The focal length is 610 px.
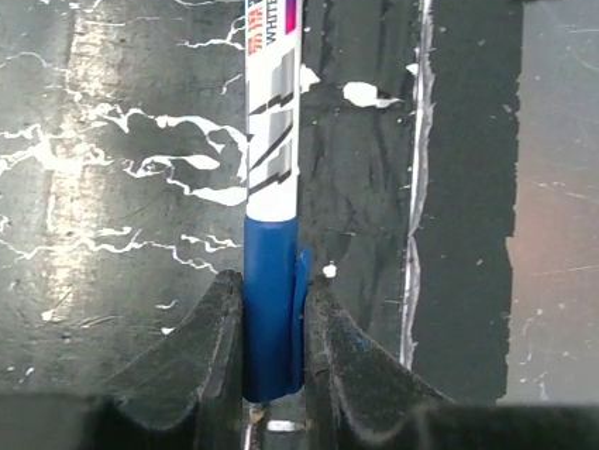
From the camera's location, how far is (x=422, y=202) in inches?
12.09

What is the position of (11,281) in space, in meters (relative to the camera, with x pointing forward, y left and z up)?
(0.271, 0.130, -0.025)

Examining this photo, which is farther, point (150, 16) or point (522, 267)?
point (522, 267)

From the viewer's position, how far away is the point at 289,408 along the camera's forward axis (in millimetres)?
292

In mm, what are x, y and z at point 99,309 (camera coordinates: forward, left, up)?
(277, 92, -39)

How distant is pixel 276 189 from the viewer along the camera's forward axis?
4.52 inches

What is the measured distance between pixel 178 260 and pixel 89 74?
0.097 m

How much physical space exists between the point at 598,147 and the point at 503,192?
2.41 inches

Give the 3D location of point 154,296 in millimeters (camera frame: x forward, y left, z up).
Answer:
(282, 67, -33)

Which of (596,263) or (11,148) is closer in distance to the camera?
(11,148)

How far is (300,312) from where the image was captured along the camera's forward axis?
123 millimetres

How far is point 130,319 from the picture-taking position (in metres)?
0.280

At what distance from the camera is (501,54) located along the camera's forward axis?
32.1 cm

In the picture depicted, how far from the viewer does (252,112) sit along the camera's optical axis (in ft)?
0.367

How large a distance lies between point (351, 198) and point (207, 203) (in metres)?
0.071

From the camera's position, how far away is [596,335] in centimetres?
32.0

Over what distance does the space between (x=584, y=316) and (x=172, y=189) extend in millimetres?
220

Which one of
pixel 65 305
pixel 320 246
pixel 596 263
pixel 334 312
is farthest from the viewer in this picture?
pixel 596 263

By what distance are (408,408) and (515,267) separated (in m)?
0.261

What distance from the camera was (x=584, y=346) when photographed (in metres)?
0.318

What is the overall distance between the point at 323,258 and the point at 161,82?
0.379ft

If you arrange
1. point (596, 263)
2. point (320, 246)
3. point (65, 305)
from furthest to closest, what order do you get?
1. point (596, 263)
2. point (320, 246)
3. point (65, 305)

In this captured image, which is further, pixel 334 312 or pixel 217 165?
pixel 217 165
